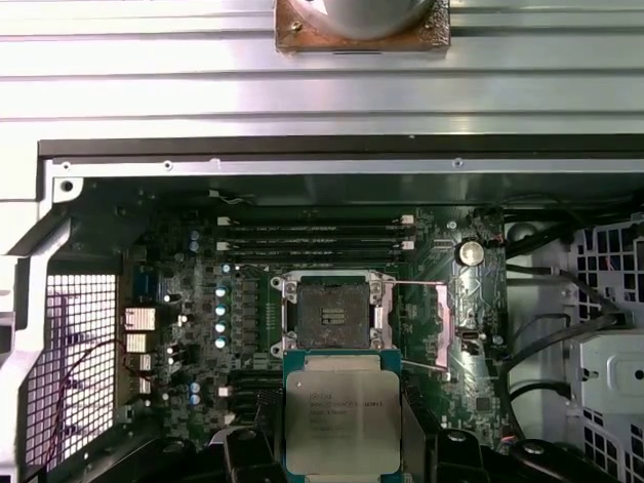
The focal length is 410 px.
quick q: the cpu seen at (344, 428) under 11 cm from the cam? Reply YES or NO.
NO.
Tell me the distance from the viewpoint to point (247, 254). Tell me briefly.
33.7 cm, roughly.
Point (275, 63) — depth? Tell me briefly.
Somewhere near 36.7 cm.
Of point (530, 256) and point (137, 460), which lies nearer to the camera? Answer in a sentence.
The nearer one is point (137, 460).
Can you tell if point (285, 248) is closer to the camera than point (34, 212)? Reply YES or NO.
NO.
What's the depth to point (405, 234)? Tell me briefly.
32.3 cm or so.
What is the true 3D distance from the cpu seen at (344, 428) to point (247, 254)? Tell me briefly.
Around 20.8 cm.
